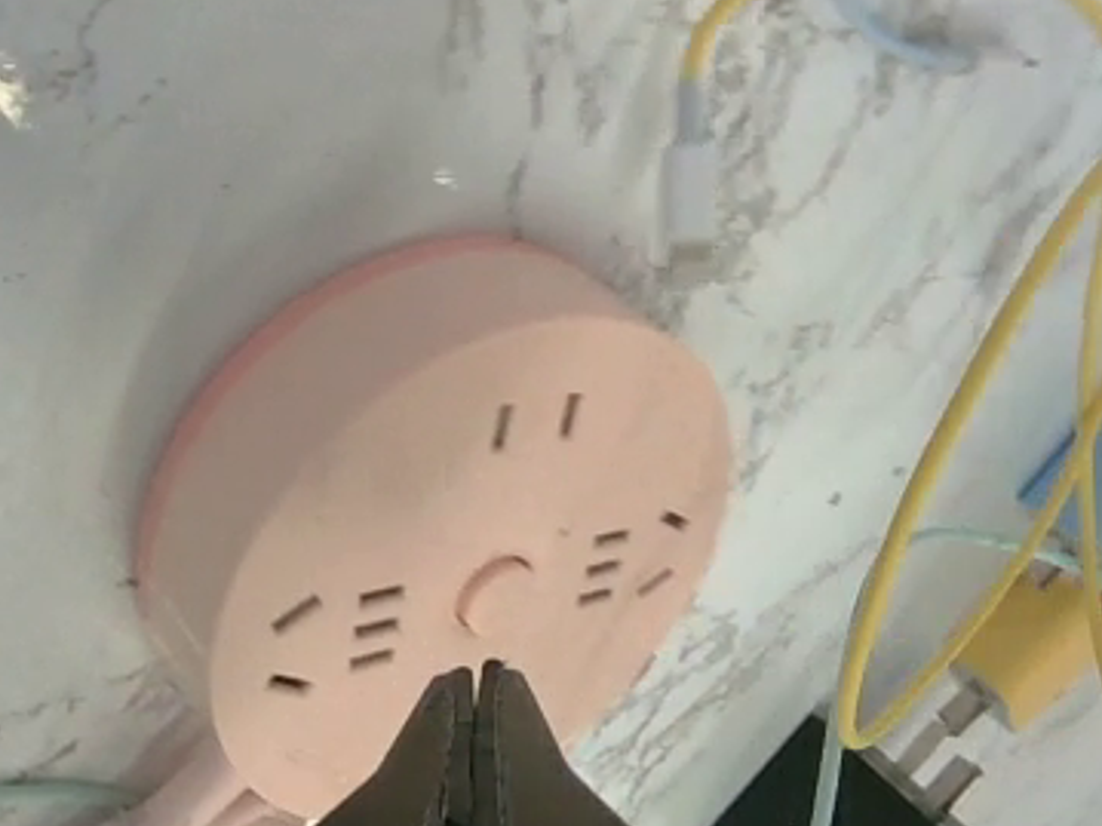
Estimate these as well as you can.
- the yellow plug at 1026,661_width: 0.042 m.
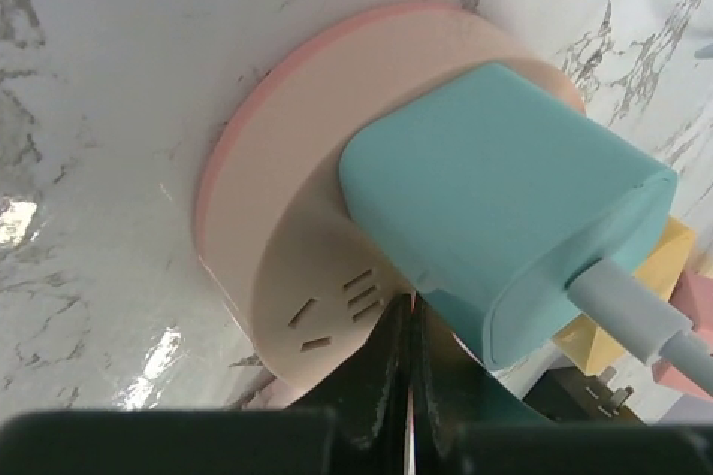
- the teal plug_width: 0.040 m.
